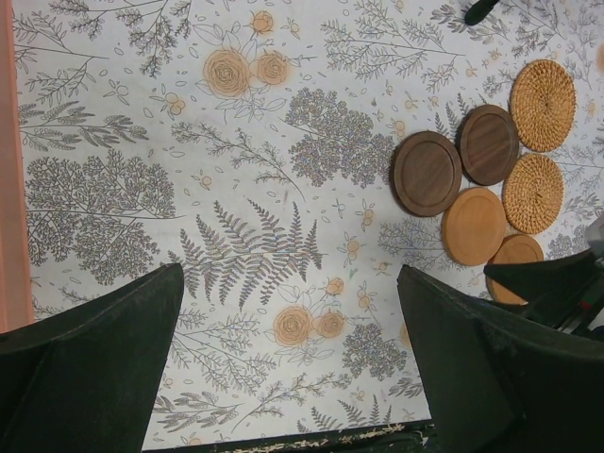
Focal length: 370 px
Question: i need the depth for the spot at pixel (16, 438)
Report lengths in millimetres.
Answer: about 65 mm

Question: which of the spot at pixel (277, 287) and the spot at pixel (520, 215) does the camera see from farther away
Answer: the spot at pixel (520, 215)

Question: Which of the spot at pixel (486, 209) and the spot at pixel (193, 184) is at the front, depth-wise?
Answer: the spot at pixel (193, 184)

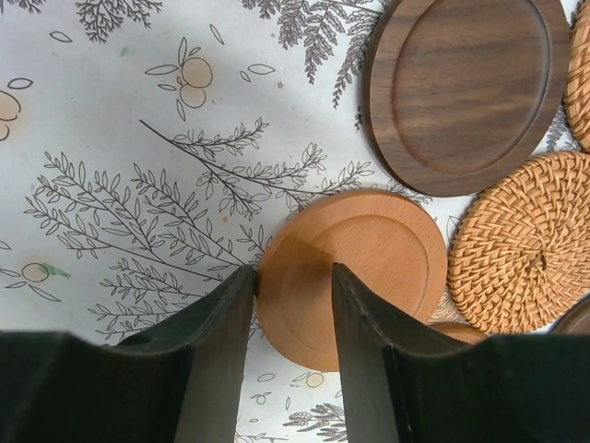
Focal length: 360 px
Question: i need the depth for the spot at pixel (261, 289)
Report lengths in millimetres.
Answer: about 150 mm

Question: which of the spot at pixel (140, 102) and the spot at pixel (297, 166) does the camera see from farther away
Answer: the spot at pixel (297, 166)

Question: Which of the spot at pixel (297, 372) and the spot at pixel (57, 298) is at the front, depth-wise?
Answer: the spot at pixel (57, 298)

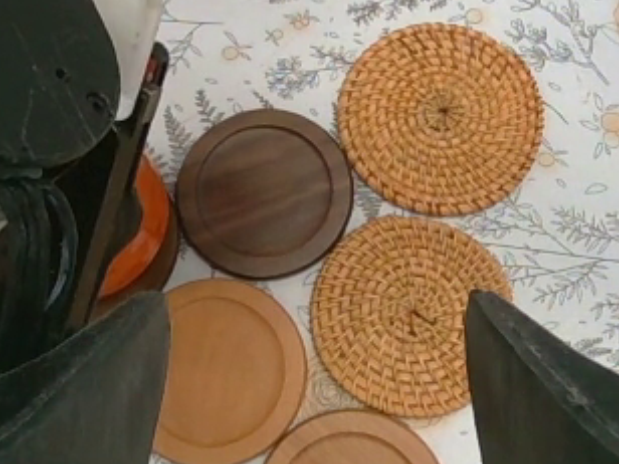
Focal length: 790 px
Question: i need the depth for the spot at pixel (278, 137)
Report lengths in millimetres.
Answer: about 408 mm

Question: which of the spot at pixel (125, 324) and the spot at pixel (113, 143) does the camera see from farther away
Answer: the spot at pixel (113, 143)

